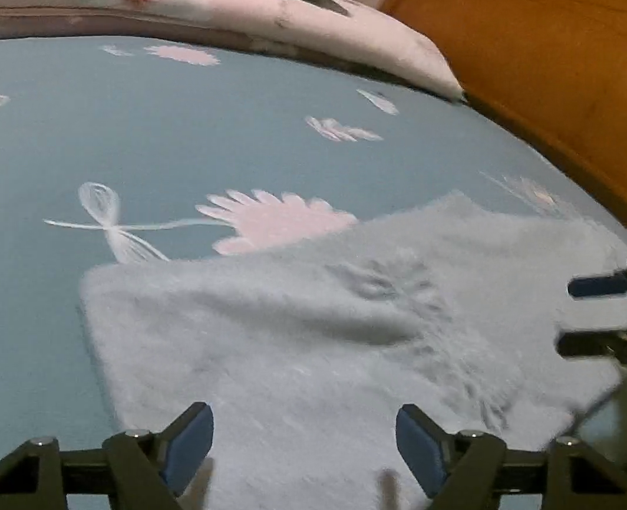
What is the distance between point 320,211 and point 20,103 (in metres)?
0.387

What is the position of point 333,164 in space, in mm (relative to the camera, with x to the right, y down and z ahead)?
(23, -105, 497)

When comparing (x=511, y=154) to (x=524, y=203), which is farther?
(x=511, y=154)

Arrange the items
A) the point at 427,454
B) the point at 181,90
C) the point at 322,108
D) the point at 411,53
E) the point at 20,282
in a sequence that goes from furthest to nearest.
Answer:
the point at 411,53 > the point at 322,108 > the point at 181,90 > the point at 20,282 > the point at 427,454

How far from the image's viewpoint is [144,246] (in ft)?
0.906

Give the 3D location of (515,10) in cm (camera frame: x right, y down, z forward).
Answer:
(64.9, -81.5, 115.3)

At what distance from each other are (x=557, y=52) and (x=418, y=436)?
1.291m

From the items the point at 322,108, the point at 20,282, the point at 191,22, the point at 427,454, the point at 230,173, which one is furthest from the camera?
the point at 191,22

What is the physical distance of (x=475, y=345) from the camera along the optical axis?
29.4 centimetres

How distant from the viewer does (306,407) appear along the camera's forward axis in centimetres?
21.0

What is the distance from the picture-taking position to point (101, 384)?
18.2 cm

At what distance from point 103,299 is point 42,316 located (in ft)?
0.119

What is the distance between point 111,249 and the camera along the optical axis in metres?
0.263

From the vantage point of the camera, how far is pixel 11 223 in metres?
0.252

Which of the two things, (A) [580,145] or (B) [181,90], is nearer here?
(B) [181,90]

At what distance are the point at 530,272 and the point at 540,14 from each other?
3.697ft

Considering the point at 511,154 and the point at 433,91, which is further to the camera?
the point at 433,91

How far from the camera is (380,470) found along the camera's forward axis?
0.191 meters

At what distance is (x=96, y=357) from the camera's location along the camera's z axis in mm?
192

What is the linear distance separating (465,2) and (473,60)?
0.282 meters

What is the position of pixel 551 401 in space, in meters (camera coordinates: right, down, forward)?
(0.175, 0.101, 0.272)

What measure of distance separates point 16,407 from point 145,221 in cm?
17.1

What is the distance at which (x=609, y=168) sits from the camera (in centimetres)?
87.2
